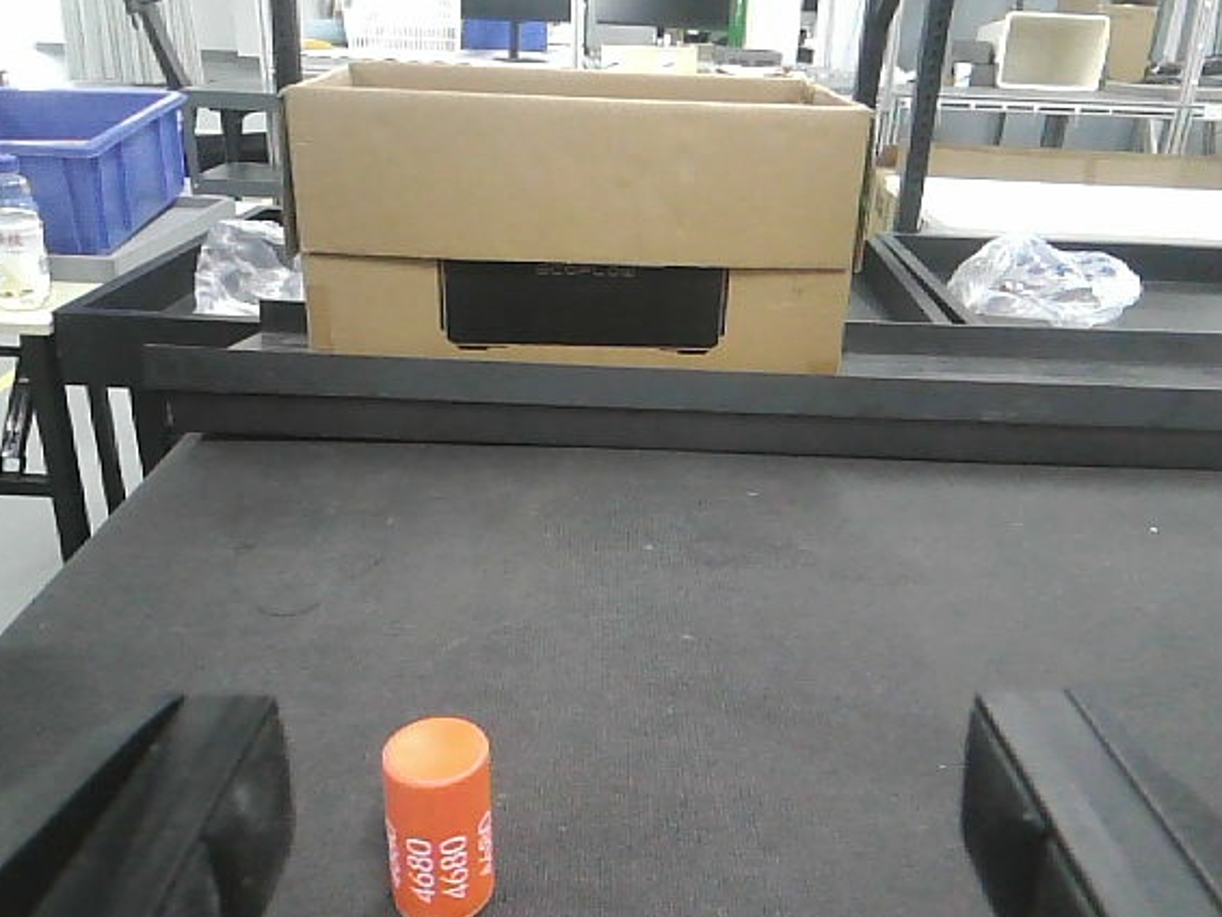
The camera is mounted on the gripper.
The cardboard box at (574,195) — real length? (Unit: cm) Leave out the unit. -> 45.2
Give me the depth of the low dark rail at (710,403). (Unit: cm) Leave out the unit. -> 89.2
Tell me which of the capacitor at (437,822) and the blue bin at (59,167) sits nearer to the lens. -> capacitor
